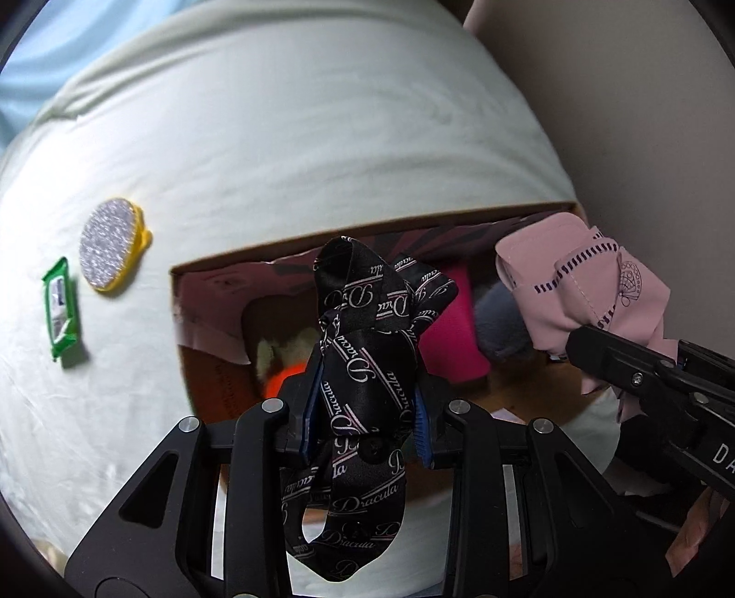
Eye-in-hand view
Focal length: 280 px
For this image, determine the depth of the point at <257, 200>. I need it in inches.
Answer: The depth is 9.2 in.
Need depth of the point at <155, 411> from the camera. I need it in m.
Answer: 0.189 m from the camera.
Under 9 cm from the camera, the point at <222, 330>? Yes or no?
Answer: No
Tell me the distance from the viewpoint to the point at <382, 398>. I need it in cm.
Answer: 7.7 cm from the camera.
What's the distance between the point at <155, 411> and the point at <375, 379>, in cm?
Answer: Best guess: 24.4 cm.
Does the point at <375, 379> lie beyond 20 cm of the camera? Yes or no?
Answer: No
